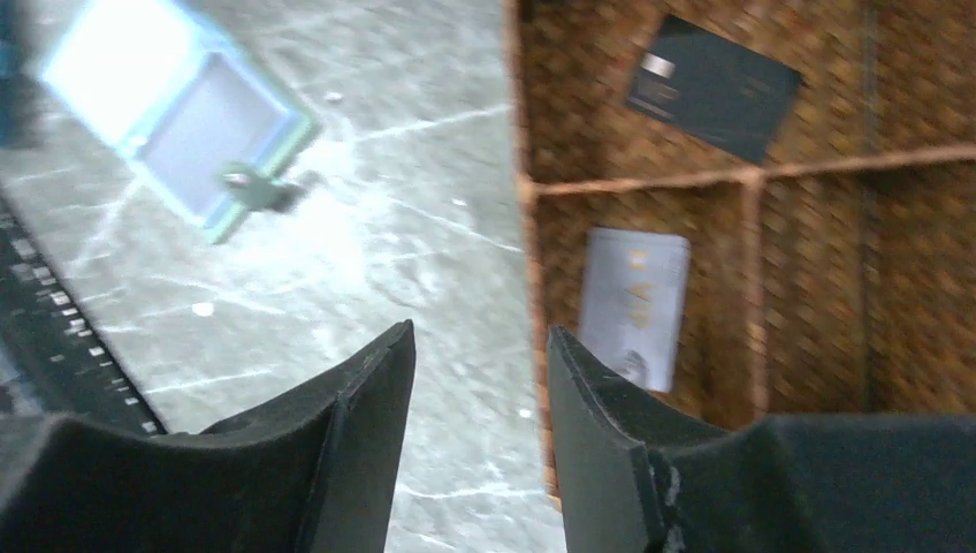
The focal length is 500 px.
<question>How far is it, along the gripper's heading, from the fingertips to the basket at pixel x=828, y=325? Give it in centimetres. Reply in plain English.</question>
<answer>To be level with the basket at pixel x=828, y=325, the gripper must still advance 7.9 cm.</answer>
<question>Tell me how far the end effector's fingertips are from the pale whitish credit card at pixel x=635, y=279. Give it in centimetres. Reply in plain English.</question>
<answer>The gap from the gripper tips to the pale whitish credit card at pixel x=635, y=279 is around 16.5 cm.</answer>
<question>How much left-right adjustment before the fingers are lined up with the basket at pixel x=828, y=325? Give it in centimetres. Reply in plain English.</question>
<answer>Compared with the fingertips, the basket at pixel x=828, y=325 sits off to the side by 19.5 cm right.</answer>
